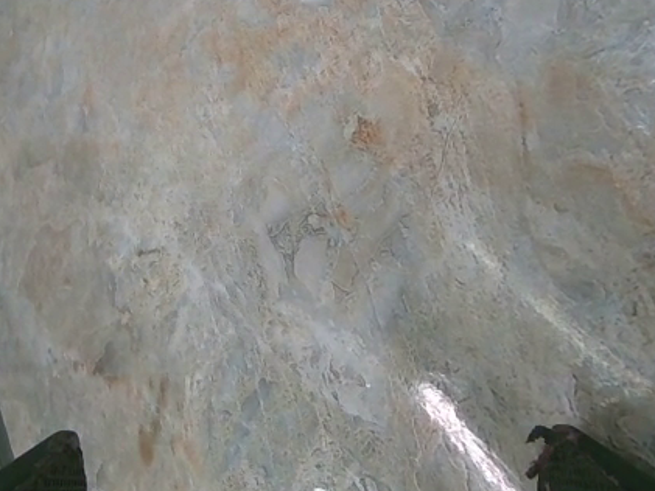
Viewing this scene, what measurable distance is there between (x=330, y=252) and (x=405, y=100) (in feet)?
0.122

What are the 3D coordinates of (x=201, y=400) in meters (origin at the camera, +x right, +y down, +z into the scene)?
(-0.036, 0.044, 0.171)

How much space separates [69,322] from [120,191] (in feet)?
0.208

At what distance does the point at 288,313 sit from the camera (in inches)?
5.80

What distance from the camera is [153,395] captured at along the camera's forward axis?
190mm

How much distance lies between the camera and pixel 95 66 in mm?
236

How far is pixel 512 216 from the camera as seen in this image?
0.354 ft

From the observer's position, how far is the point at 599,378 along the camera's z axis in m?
0.096

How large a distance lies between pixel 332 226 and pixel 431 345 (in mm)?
37

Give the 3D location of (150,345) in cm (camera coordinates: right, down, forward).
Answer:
(-5.7, 3.2, 19.3)

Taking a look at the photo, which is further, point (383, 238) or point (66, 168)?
point (66, 168)

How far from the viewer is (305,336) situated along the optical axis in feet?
0.469

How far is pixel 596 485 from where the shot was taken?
78mm

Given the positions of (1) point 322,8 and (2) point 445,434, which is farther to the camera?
(1) point 322,8

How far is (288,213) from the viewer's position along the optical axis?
149 mm

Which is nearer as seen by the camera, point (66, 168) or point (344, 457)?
point (344, 457)

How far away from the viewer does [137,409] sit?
0.644 ft

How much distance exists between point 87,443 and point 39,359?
0.058 m

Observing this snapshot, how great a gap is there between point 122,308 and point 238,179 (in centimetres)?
7.5

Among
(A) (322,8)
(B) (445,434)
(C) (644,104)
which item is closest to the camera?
(C) (644,104)

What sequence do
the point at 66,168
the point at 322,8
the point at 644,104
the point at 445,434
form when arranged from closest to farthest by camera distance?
1. the point at 644,104
2. the point at 445,434
3. the point at 322,8
4. the point at 66,168

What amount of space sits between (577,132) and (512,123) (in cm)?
1.2

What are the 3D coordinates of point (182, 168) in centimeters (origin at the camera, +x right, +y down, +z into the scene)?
(-4.4, -2.4, 18.5)
